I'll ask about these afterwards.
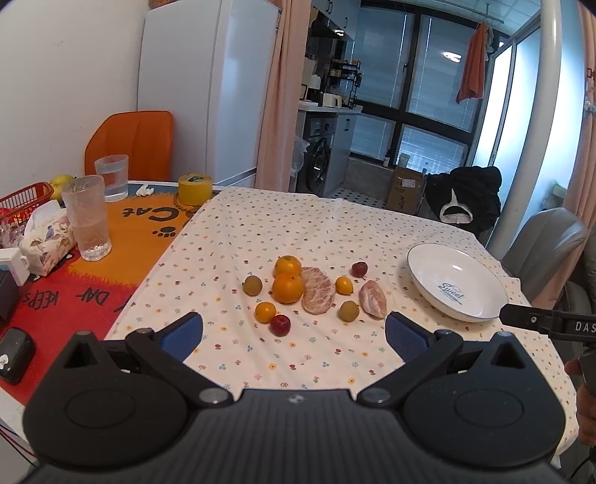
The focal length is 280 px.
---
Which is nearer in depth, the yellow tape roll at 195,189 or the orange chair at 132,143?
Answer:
the yellow tape roll
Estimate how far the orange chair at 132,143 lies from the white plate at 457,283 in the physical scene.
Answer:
126.4 centimeters
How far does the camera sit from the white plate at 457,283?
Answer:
45.4 centimeters
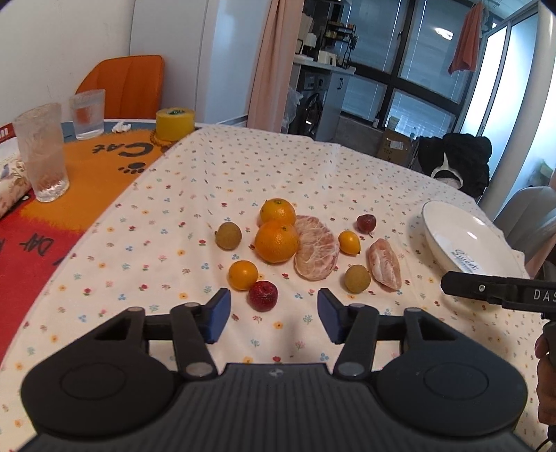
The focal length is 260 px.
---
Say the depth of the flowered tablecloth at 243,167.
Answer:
40.0 centimeters
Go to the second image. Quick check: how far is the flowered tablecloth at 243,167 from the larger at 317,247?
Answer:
20.6 centimeters
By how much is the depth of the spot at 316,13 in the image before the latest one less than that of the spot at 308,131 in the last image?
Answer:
60.2 centimeters
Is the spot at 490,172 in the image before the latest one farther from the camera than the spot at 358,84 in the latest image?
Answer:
no
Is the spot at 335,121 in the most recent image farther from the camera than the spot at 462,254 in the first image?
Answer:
yes
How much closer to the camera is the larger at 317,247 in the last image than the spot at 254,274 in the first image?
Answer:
14.9 centimeters
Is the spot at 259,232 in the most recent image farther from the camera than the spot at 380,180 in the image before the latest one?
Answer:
no
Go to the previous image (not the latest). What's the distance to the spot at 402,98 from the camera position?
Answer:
243.7 centimeters
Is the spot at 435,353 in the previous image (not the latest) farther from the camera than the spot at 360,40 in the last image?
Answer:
no
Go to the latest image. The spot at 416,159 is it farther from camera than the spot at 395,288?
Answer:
yes
